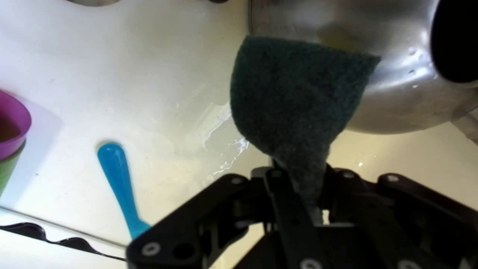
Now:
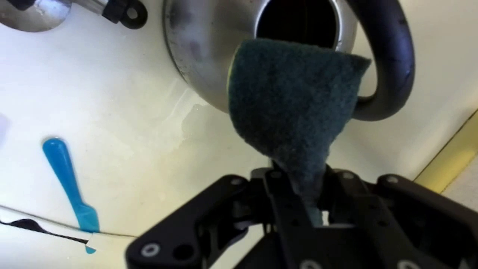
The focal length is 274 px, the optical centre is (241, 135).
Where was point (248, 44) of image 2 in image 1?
moved
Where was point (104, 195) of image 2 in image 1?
[162, 211]
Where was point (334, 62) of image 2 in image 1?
moved
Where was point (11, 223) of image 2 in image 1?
[59, 242]
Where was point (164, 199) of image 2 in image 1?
hidden
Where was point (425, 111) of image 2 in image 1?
out of view
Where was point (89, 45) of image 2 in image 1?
[158, 26]
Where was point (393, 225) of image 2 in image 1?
on the gripper
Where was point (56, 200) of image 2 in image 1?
[109, 215]
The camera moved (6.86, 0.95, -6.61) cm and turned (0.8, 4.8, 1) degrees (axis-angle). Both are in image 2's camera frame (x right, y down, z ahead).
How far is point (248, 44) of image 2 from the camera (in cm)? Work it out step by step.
Match in image 1: it moved, so can't triangulate
Estimated depth ~ 14.0 cm
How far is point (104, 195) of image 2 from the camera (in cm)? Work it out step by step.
Match in image 1: (162, 211)
Lens distortion: small
With the camera's turn undone = (162, 211) rotated by (-0.8, -4.8, -1) degrees = (138, 219)
Shift in x = 138 - 104 = 34 px
Pixels from centre = 138 - 241 = -103 px
Depth = (focal length * move right - pixels from centre * move ahead) / shift = (274 * 6.86 - (-103) * (-6.61)) / 34 = (1879.64 - 680.83) / 34 = 1198.81 / 34 = 35.3 cm
